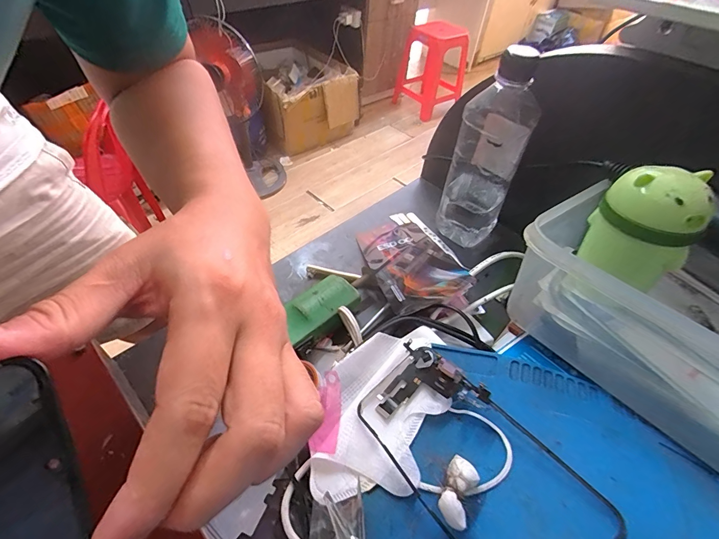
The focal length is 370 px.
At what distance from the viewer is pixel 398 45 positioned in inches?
87.18

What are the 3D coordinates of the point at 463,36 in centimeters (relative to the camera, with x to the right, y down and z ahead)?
(61.4, -137.8, 221.3)

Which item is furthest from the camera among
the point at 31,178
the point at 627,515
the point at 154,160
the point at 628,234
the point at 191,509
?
the point at 31,178

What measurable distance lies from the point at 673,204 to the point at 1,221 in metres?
0.597

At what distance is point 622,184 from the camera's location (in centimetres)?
23.2

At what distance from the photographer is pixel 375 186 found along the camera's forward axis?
74.03 inches

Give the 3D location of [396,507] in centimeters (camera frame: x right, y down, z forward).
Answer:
(2.2, 14.5, 22.7)

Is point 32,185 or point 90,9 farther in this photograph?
point 32,185

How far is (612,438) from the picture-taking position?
0.221 m

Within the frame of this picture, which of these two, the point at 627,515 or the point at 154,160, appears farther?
the point at 154,160

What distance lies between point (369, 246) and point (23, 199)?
1.291 ft

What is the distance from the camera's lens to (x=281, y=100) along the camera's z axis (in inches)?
69.51

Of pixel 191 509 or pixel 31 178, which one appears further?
pixel 31 178

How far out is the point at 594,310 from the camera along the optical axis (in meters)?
0.264

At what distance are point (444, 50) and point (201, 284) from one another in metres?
2.604

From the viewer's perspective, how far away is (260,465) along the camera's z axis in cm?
13.3

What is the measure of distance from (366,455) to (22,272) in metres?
0.457

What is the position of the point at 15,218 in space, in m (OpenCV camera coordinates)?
(-0.383, -0.056, 0.416)

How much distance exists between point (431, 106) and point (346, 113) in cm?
65.1

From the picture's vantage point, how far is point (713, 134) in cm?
32.1

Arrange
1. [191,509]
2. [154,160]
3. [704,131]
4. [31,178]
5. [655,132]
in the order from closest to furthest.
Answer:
1. [191,509]
2. [154,160]
3. [704,131]
4. [655,132]
5. [31,178]

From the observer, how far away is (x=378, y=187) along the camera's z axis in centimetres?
188.0

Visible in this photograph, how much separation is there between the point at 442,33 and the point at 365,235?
235.3 centimetres
